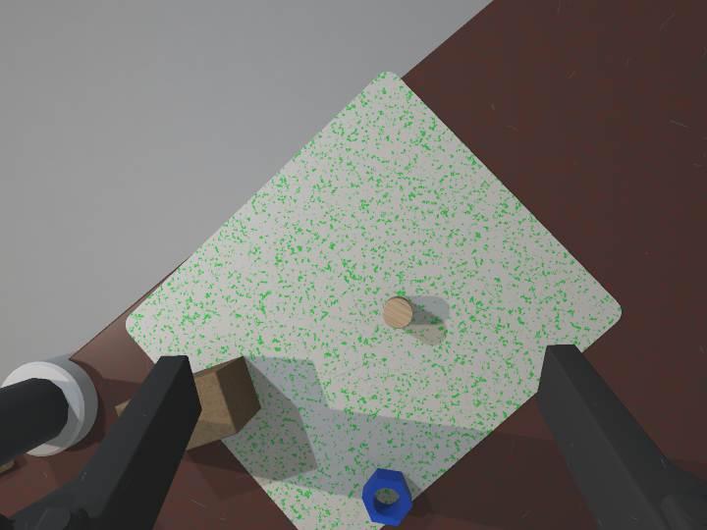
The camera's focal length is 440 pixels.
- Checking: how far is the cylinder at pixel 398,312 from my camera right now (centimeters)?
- 37.4 centimeters or so.
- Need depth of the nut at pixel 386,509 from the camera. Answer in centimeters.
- 39.5 centimeters, roughly.
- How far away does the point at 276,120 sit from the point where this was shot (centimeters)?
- Looks like 133.0 centimeters.
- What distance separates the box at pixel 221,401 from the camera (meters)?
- Somewhere near 0.352 meters.
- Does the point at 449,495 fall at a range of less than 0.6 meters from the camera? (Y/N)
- Y
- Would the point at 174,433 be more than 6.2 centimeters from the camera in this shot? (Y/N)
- Y
